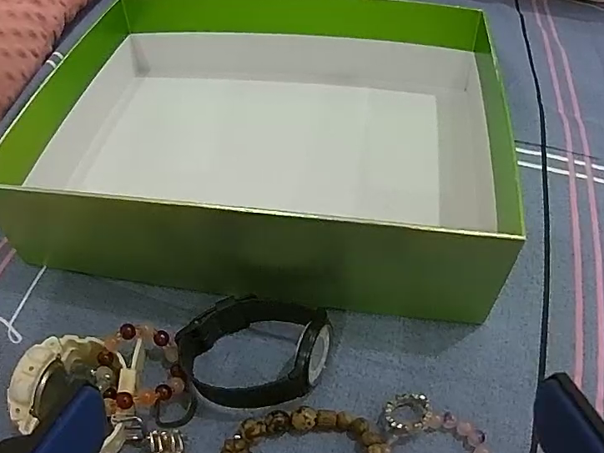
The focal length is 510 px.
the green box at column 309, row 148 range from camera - 0.339 metres
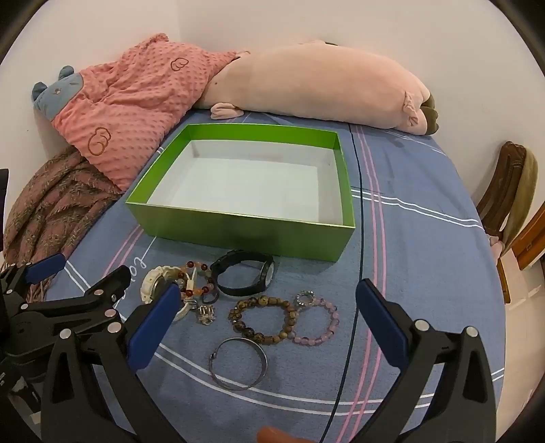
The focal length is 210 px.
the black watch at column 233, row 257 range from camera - 0.251 metres
